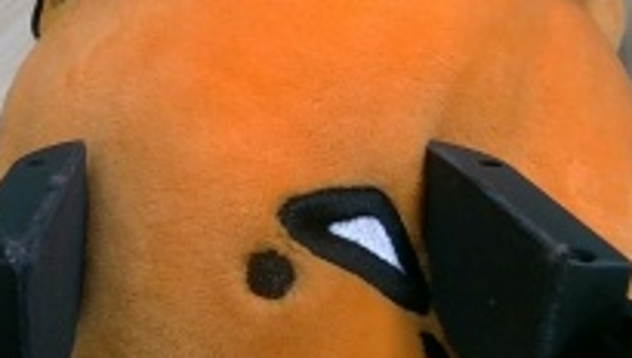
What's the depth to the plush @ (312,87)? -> Around 91 mm.
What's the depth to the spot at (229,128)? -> Around 87 mm.
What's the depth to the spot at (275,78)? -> Around 91 mm.
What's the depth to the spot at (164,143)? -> Around 87 mm.
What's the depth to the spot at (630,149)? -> Around 112 mm.
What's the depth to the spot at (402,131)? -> Around 94 mm.
